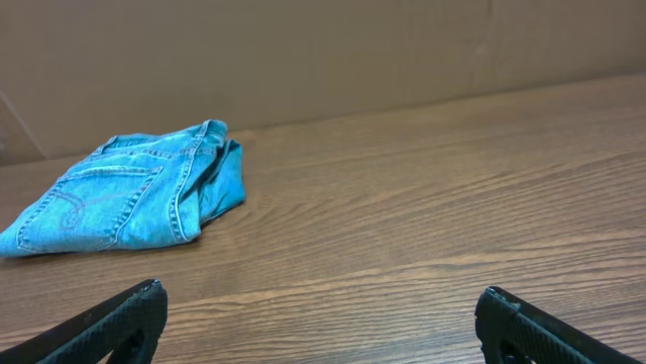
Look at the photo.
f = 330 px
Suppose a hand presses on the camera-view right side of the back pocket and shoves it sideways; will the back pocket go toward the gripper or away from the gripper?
away from the gripper

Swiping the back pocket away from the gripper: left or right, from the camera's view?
left

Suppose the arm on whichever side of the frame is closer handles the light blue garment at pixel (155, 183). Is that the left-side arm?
yes

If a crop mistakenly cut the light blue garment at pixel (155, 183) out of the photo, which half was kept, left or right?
right

